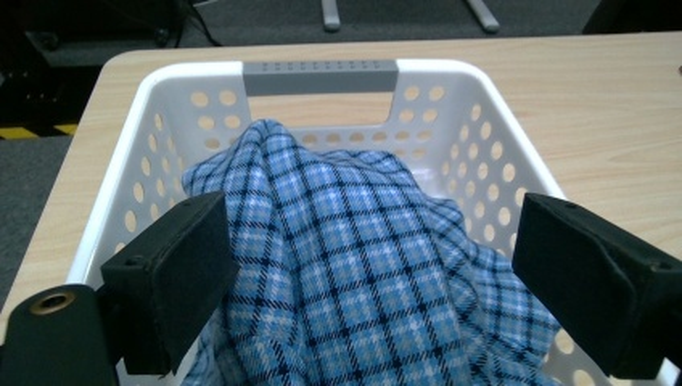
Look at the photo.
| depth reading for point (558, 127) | 28 centimetres |
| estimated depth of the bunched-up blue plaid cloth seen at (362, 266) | 10 centimetres |
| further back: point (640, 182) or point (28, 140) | point (28, 140) |
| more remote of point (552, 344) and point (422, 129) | point (422, 129) |
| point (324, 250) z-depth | 10 centimetres |
